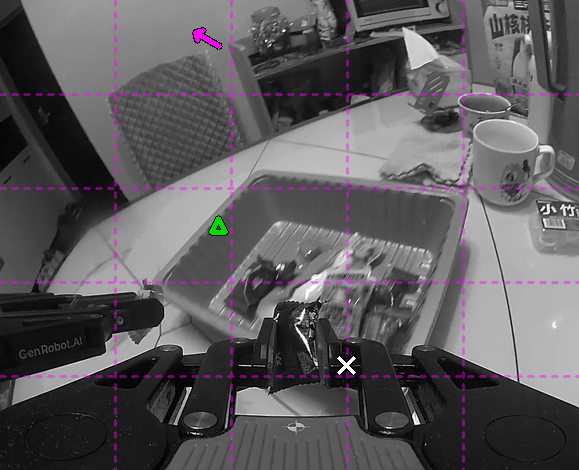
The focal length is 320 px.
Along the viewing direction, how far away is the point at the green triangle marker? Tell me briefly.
Approximately 37.9 cm.

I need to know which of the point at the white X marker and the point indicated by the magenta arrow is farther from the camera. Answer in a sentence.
The point indicated by the magenta arrow is further away.

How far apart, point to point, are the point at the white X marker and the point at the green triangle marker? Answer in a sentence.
It's about 31.0 cm.

